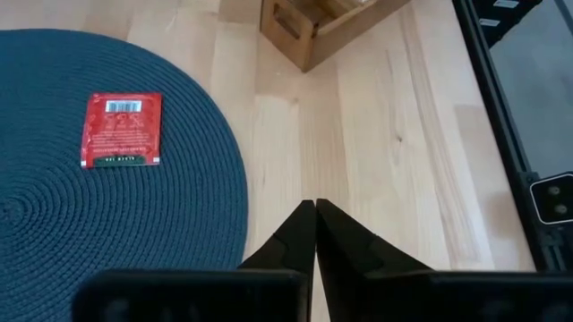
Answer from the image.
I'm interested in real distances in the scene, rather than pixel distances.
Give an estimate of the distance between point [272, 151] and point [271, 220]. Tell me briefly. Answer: approx 6.8 cm
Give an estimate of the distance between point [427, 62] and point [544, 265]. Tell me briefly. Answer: approx 25.5 cm
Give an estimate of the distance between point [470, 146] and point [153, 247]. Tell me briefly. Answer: approx 34.2 cm
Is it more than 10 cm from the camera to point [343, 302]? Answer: no
